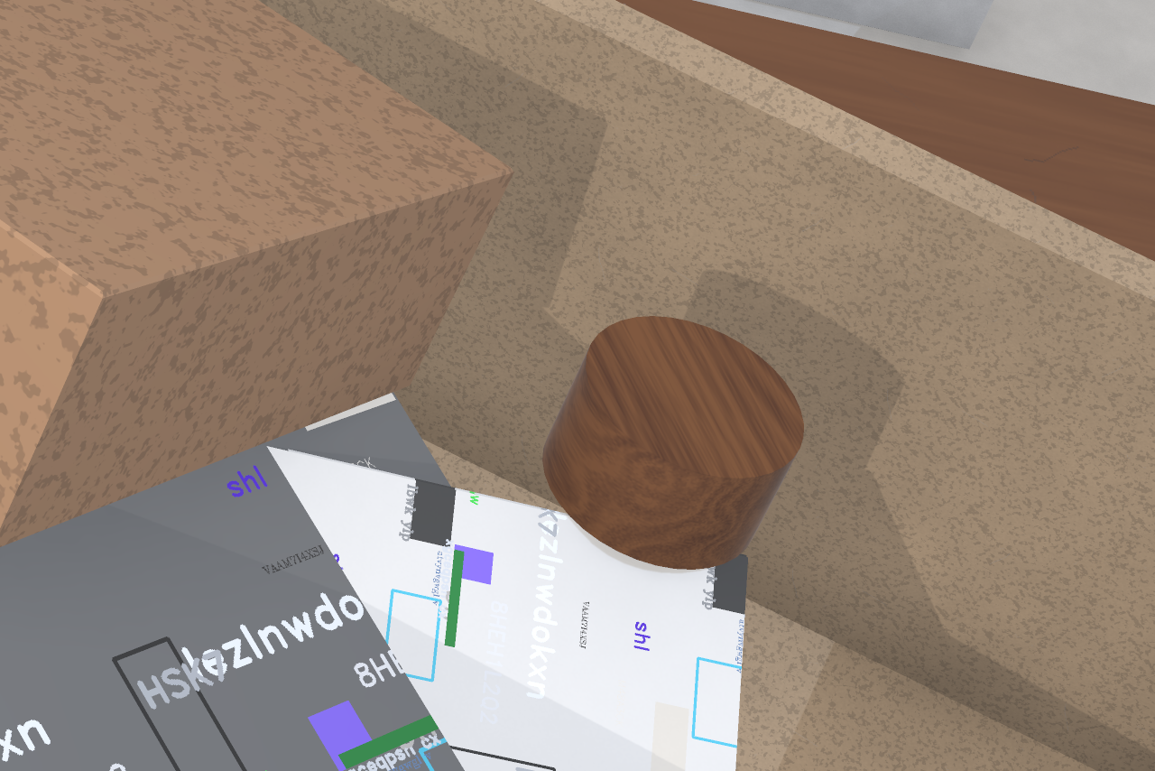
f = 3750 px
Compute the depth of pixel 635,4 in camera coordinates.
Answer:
The depth is 1131 mm.
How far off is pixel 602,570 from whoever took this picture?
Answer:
Pixel 602,570 sits about 851 mm away.
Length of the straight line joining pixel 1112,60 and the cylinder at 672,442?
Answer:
They're about 1433 mm apart.
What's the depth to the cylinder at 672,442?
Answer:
The cylinder at 672,442 sits about 839 mm away.
